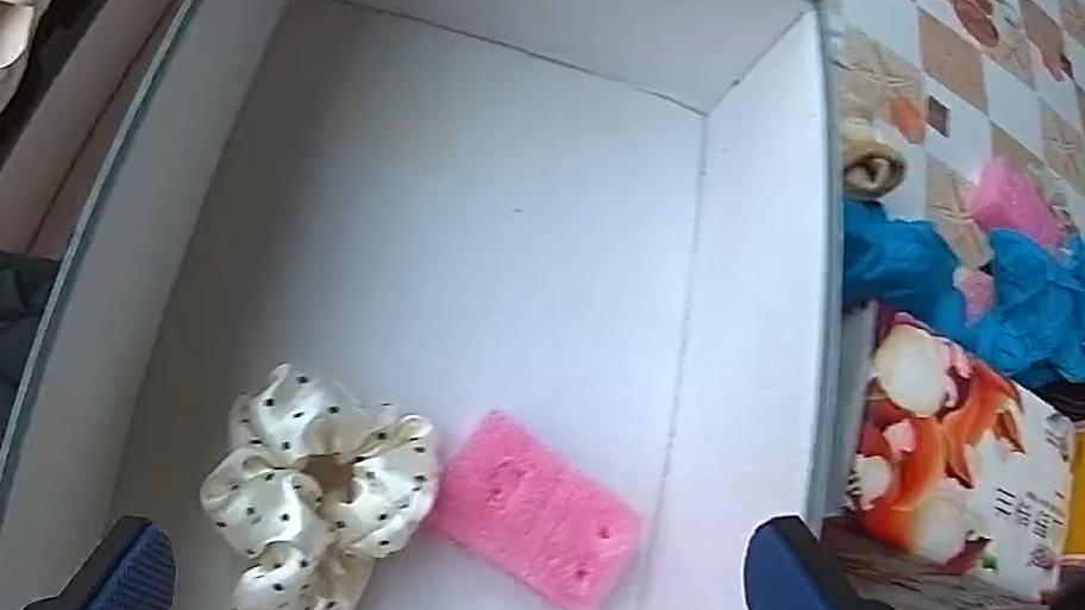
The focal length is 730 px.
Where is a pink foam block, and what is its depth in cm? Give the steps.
Position in the image: (512, 501)
Endpoints: (503, 569), (569, 463)
Size in the image = √((569 - 503)² + (569 - 463)²) = 125 px
Actual size ≈ 4.3 cm
Depth = focal length × actual size / size in the image = 730 × 4.3 / 125 = 25.1 cm
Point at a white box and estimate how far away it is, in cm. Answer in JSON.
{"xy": [465, 136], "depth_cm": 29.3}
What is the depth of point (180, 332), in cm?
25.2
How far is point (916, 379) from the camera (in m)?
0.237
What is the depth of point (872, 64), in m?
0.361
